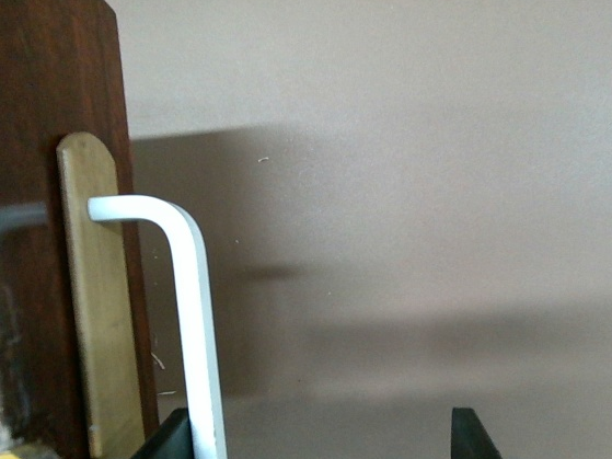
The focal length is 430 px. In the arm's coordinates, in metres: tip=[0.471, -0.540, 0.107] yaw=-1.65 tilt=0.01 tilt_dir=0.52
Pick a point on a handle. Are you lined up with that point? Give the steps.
Handle: at (203, 353)
Spot straight below the gripper: (339, 338)
Offset right in the image ≈ -0.039 m
Offset up in the image ≈ 0.034 m, after correcting for the viewing angle (in raw pixels, the point is below the landing spot)
Image right, in the arm's axes = (cos(yaw), sin(yaw)) = (cos(-1.65), sin(-1.65)) = (-0.079, -0.997)
Image up, in the arm's axes = (-sin(yaw), cos(yaw)) = (0.997, -0.079)
Move = offset right × image right + offset up × image up = -0.039 × (-0.079, -0.997) + 0.034 × (0.997, -0.079) = (0.037, 0.036) m
Goal = tip + move = (0.471, -0.540) + (0.037, 0.036) = (0.508, -0.504) m
Length of the move = √(0.037² + 0.036²) = 0.052 m
Lined up (within 0.02 m)? 0.052 ≥ 0.02, so no
